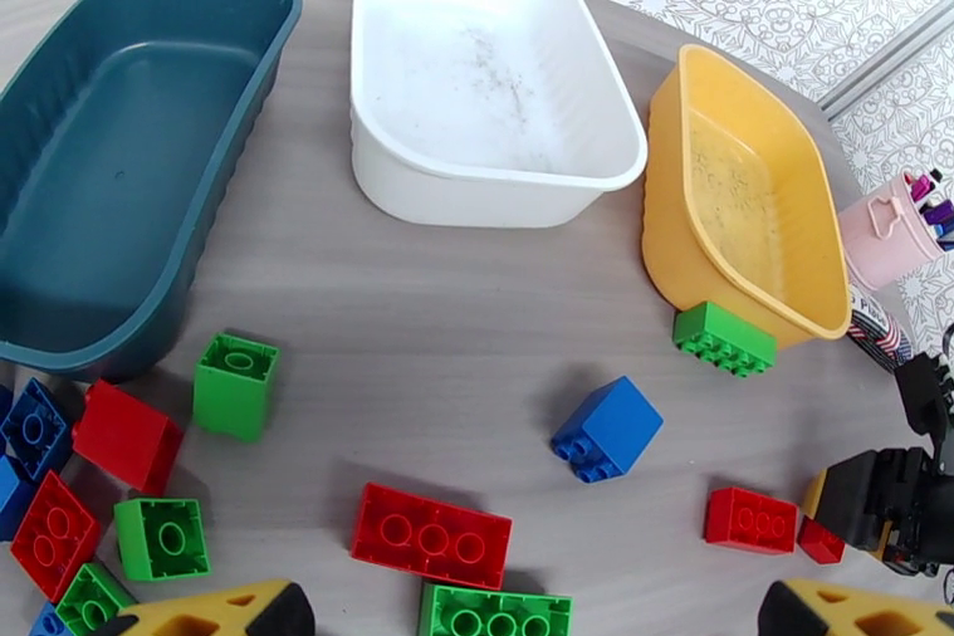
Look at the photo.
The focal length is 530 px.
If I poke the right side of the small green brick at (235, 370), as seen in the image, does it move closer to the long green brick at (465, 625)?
no
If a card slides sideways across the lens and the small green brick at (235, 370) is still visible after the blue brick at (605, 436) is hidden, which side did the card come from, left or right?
right
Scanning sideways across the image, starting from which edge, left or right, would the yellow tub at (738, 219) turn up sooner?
right
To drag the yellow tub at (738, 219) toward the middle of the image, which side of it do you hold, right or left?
left
